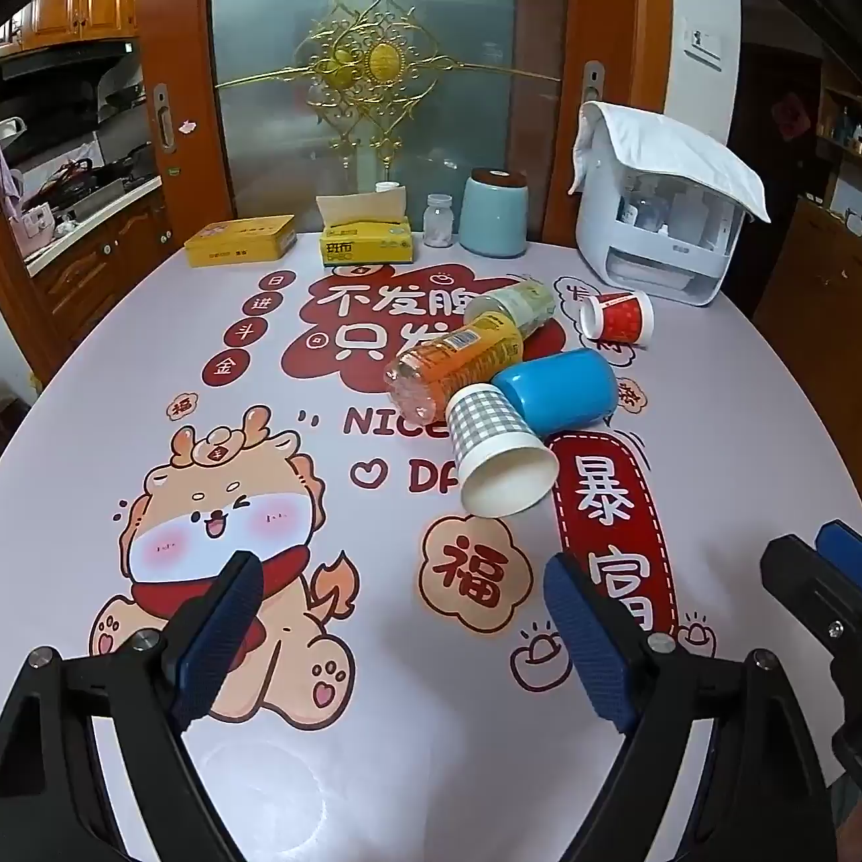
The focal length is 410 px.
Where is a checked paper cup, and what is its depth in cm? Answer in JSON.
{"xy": [498, 445], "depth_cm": 25.6}
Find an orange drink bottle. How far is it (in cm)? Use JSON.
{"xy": [455, 365], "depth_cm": 32.3}
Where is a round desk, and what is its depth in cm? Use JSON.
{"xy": [70, 465], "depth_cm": 32.7}
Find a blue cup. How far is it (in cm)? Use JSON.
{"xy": [561, 392], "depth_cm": 31.3}
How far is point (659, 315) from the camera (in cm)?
50.6
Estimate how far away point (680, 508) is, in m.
0.298
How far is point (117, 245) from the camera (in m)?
1.203
